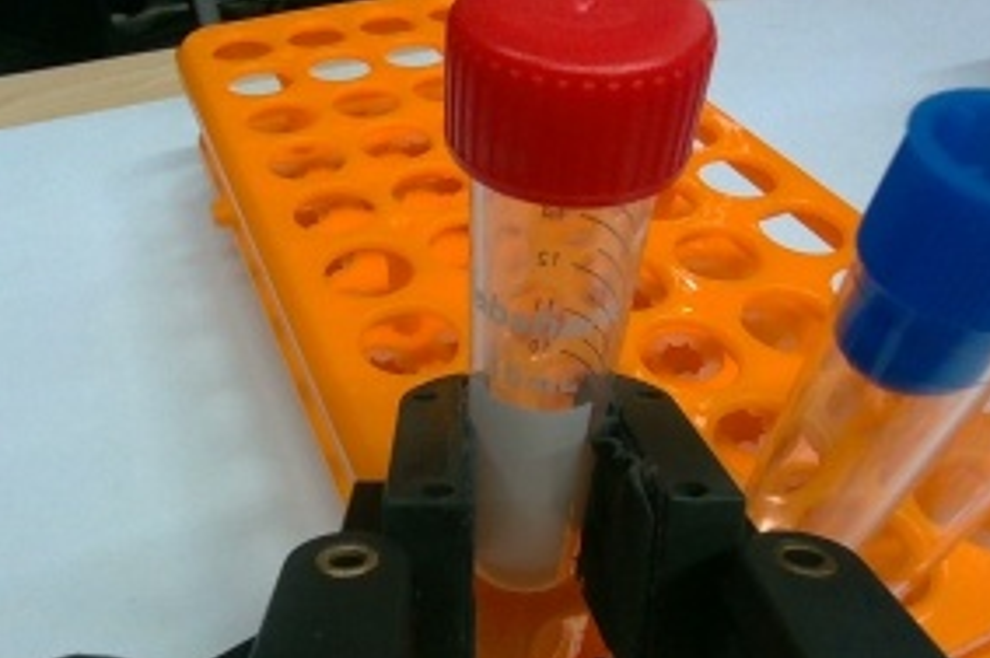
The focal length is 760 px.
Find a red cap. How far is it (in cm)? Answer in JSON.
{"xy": [578, 71], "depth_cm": 4.6}
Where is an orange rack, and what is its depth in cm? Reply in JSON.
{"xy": [313, 82], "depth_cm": 20.7}
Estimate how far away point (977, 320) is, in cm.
4.9
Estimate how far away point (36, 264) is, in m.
0.229
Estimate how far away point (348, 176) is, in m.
0.175
